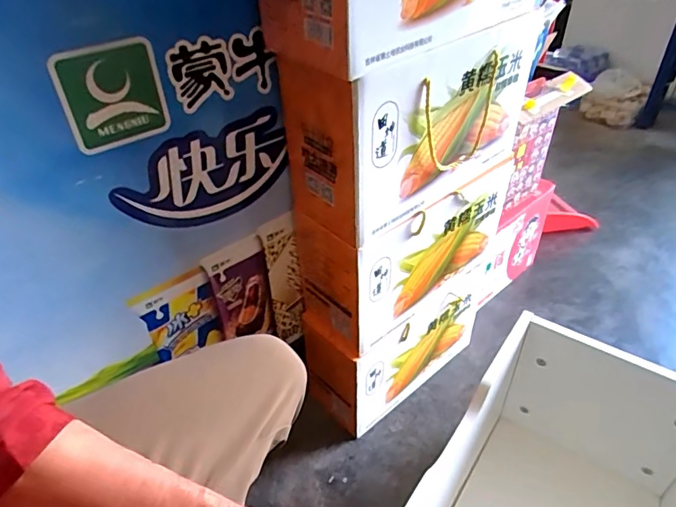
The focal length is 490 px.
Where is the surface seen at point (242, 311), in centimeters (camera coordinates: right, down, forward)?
(-14.4, 8.7, 74.3)

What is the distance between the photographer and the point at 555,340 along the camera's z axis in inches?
28.36

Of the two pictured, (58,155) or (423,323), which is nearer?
(58,155)

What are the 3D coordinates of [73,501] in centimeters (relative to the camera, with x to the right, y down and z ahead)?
(-16.6, 15.5, 31.0)

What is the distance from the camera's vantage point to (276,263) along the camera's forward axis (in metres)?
0.742

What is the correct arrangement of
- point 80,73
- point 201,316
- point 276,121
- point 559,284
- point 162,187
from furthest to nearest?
point 559,284 > point 201,316 > point 276,121 > point 162,187 > point 80,73

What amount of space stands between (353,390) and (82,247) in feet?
1.558

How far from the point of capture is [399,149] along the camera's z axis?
58.4 centimetres

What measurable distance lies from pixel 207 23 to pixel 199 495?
1.444 ft

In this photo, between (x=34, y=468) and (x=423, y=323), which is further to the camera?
(x=423, y=323)

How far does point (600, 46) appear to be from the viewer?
1646 millimetres

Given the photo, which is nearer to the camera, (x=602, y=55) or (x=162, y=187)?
(x=162, y=187)

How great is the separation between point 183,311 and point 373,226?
0.281 meters

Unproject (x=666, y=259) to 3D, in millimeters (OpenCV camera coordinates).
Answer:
(806, 14, 1193)

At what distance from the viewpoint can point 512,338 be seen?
712mm

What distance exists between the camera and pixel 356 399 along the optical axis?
0.827 m

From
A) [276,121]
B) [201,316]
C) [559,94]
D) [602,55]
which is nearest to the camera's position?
[276,121]

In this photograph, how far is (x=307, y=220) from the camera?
68.4cm

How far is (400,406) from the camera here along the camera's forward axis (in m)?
0.925

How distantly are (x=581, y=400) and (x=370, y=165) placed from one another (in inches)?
20.05

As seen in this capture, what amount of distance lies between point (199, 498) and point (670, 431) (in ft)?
2.196

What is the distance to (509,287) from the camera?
3.883 ft

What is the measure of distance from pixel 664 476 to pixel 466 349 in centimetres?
40.5
